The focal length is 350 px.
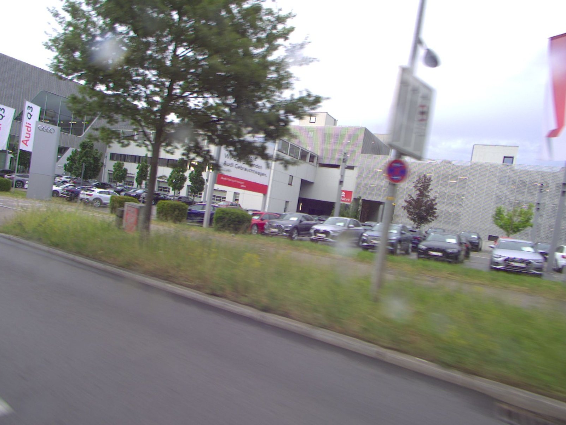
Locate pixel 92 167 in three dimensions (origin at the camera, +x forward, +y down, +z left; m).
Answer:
(34.46, -4.27, 18.72)

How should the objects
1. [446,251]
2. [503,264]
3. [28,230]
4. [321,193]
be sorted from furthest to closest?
1. [321,193]
2. [446,251]
3. [503,264]
4. [28,230]

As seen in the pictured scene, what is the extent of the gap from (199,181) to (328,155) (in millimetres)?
27035

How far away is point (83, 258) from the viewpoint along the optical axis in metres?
7.84

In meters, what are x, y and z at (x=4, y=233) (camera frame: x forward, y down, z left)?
(10.41, 0.60, 8.31)

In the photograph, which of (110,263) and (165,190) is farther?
(165,190)

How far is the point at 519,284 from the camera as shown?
9.99 meters

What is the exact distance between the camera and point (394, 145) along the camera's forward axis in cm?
564

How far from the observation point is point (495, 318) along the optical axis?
198 inches

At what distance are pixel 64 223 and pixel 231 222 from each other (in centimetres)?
709

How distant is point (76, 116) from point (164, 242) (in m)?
3.72

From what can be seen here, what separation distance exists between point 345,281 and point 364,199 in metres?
62.6

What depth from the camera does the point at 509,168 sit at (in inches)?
1974

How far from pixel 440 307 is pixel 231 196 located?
2103 inches

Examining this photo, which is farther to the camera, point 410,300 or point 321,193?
point 321,193

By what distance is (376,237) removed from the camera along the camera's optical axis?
17398mm

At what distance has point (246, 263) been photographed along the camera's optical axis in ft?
21.0

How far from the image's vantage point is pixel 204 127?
8521mm

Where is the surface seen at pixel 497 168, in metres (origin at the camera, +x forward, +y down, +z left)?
(50.89, -6.17, -31.20)

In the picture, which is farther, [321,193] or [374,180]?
[321,193]

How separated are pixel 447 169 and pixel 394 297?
5478 centimetres

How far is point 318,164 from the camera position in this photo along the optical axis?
66.1 m

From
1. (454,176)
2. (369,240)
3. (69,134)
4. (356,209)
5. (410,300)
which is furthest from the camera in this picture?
(69,134)
